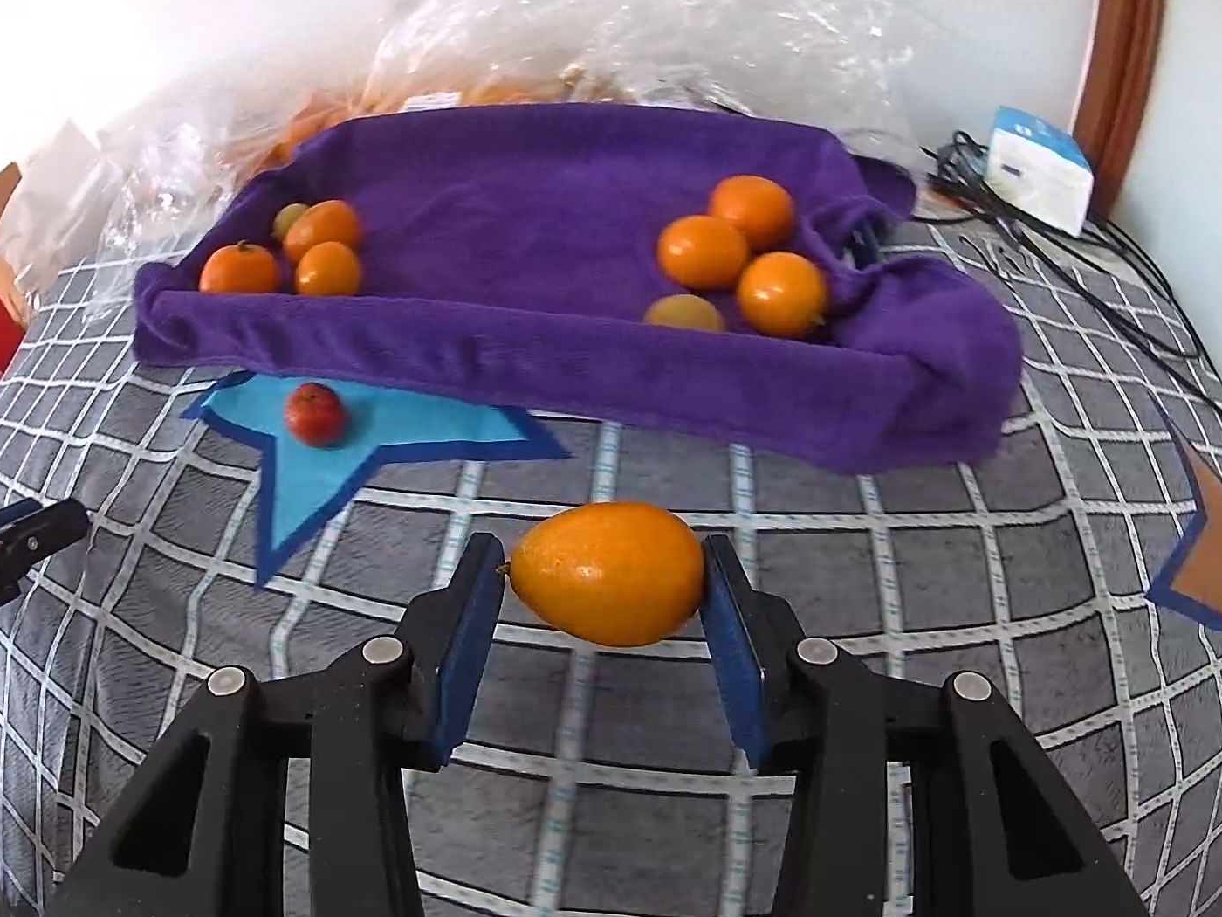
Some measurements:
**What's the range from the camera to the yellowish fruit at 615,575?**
Roughly 10.1 centimeters.

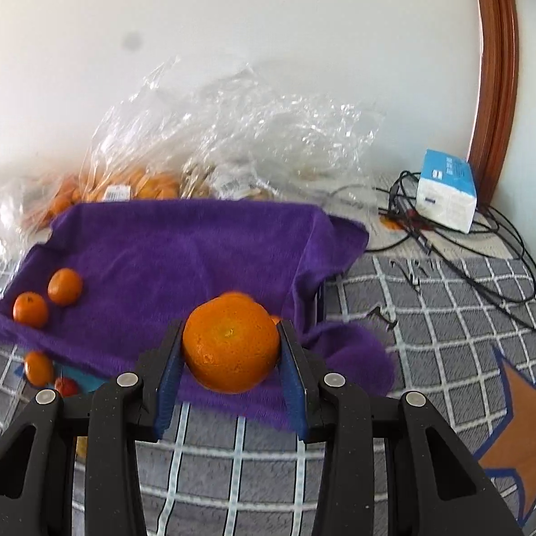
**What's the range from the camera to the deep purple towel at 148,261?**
Roughly 29.9 centimeters.

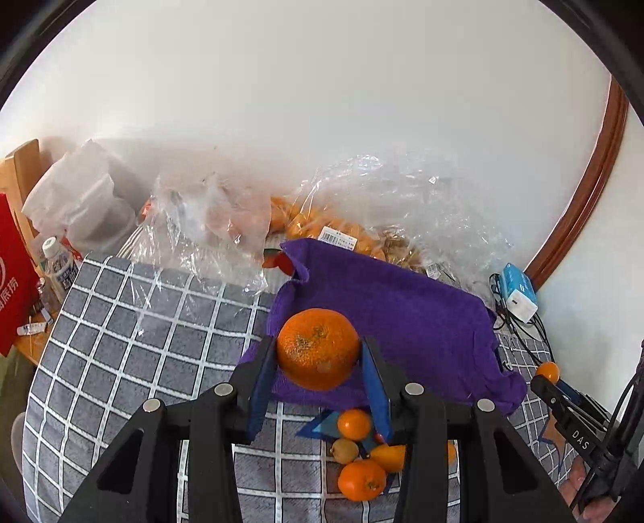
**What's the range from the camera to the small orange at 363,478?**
Roughly 15.2 centimeters.

